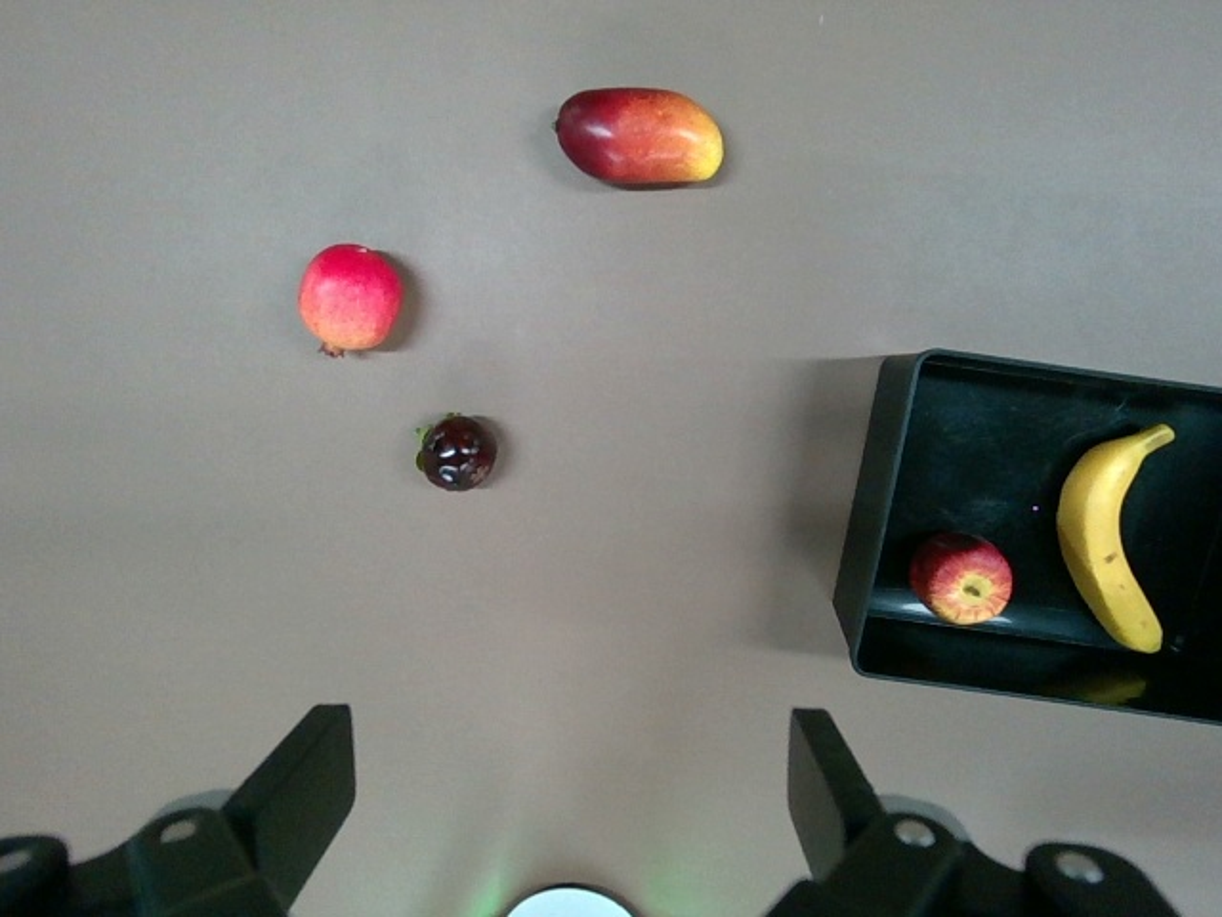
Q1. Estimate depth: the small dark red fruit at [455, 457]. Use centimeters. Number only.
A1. 57.5

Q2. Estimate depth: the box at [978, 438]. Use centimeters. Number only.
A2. 60.4

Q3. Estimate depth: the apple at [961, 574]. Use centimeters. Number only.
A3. 56.3

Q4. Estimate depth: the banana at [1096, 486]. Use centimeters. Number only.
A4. 57.2

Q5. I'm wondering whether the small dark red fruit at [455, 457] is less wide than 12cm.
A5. Yep

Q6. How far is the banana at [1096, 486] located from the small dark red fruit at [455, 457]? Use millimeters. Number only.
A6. 500

